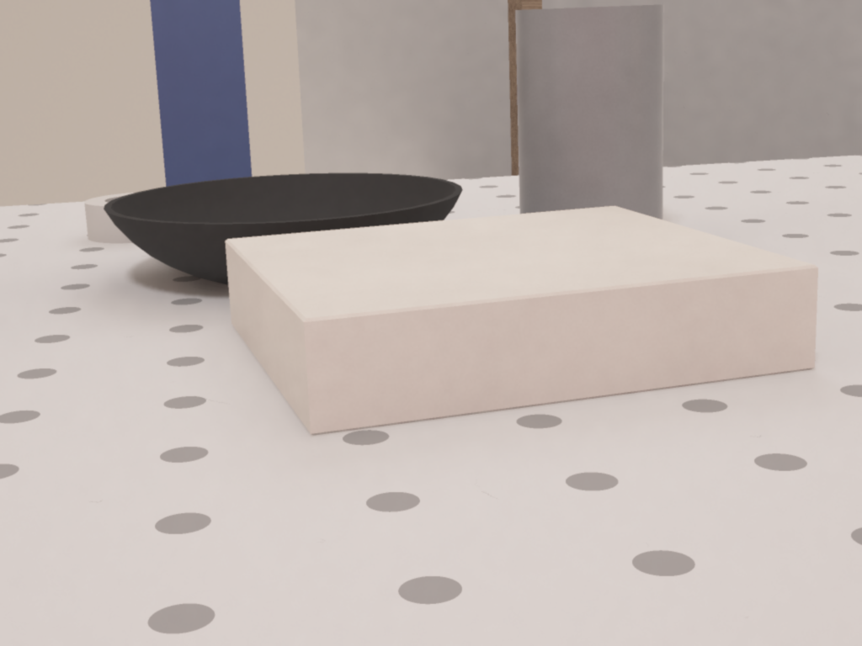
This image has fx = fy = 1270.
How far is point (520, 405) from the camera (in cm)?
35.1
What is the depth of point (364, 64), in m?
5.51
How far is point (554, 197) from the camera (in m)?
0.56
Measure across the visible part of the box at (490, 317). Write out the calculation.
Physical span ≈ 18.2 cm
Edge pixels: (243, 339), (816, 290)
Apparent span = sqrt((816 - 243)^2 + (339 - 290)^2) = 575 px
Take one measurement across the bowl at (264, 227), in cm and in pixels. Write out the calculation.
Physical span ≈ 13.1 cm
Edge pixels: (132, 242), (454, 206)
Apparent span = sqrt((454 - 132)^2 + (242 - 206)^2) = 324 px
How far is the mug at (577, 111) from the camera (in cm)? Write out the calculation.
Physical span ≈ 6.3 cm
Edge pixels: (518, 111), (662, 111)
Apparent span = 662 - 518 = 144 px
Depth = focal length * physical span / apparent span = 1270 * 6.3 / 144 = 55.6 cm
